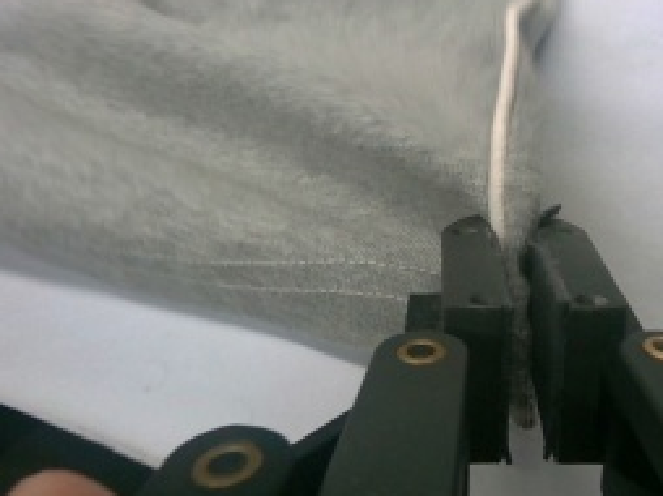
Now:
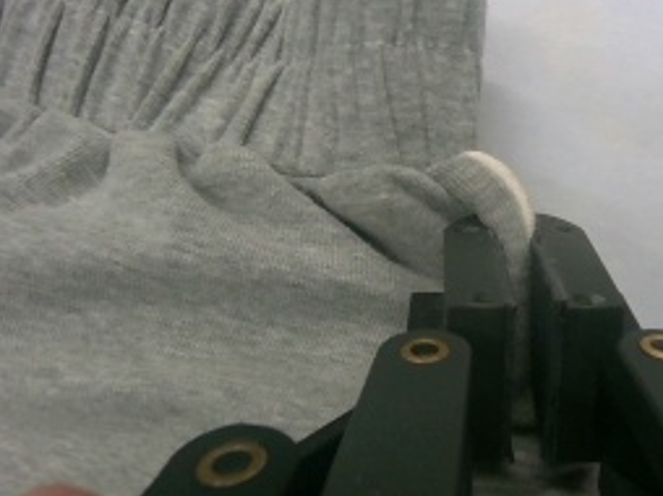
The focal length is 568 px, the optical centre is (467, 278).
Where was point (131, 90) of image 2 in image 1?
out of view
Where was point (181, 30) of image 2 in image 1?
out of view
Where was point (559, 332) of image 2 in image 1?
on the gripper
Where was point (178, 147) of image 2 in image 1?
out of view
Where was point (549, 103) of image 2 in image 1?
out of view
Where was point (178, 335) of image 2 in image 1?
out of view
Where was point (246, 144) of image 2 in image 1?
out of view
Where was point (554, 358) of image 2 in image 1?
on the gripper
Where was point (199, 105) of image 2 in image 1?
out of view
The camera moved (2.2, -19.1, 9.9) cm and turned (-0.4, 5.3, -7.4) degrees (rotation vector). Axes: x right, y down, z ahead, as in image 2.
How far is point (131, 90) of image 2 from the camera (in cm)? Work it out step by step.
Same point in image 1: out of view, so can't triangulate
Estimated depth ≈ 16.3 cm
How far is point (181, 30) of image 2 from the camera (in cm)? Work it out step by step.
Same point in image 1: out of view, so can't triangulate
Estimated depth ≈ 16.3 cm
